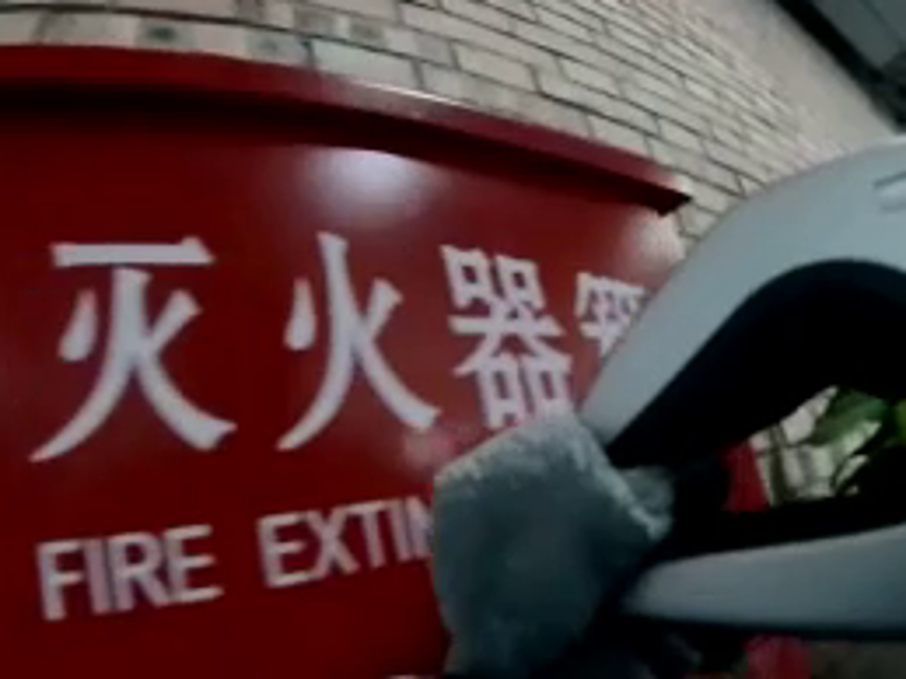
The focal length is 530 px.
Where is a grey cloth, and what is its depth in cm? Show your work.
Pixel: (540, 530)
Opposite edges: (439, 477), (604, 607)
Size in pixels = sqrt((604 - 439)^2 + (607 - 477)^2) = 210 px
Real size ≈ 4.1 cm
Distance = focal length * real size / size in pixels = 530 * 4.1 / 210 = 10.3 cm
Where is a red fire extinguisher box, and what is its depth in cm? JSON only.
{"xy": [190, 316], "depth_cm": 13.5}
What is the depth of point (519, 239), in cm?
20.0
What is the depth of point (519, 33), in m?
0.634
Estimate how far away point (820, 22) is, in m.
2.064
